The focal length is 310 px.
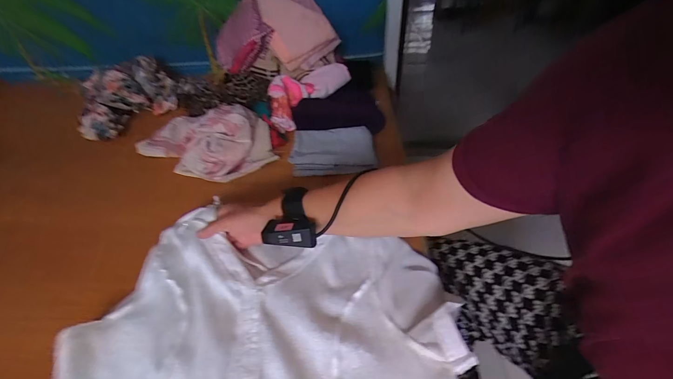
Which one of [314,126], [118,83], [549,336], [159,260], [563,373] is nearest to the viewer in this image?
[563,373]

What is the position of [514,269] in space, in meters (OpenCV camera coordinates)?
(0.285, 0.129, 0.493)

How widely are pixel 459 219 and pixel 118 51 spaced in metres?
1.17

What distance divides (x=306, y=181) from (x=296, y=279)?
0.24 m

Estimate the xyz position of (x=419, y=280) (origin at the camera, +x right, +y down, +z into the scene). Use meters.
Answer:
(0.125, 0.138, 0.465)

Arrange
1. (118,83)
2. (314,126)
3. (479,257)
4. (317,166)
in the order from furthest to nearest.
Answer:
(118,83), (314,126), (317,166), (479,257)

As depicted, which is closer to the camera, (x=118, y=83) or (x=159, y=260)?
(x=159, y=260)

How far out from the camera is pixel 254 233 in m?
0.46

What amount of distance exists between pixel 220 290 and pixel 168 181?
0.33 meters

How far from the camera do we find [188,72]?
1.06 metres

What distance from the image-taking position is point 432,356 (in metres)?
0.38

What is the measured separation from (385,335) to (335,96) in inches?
22.80

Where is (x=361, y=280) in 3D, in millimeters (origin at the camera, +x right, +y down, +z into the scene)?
(38, 137, 465)

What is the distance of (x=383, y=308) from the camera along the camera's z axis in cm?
43.4

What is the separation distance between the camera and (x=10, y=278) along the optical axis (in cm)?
51.2

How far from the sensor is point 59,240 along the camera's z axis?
0.56 metres

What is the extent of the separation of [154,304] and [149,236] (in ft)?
0.51

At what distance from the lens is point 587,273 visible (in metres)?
0.22

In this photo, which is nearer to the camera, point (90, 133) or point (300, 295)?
point (300, 295)

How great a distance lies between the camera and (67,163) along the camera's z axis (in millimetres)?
723

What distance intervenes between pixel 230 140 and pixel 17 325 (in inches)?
17.74

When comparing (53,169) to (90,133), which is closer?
(53,169)

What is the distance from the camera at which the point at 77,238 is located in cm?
55.8
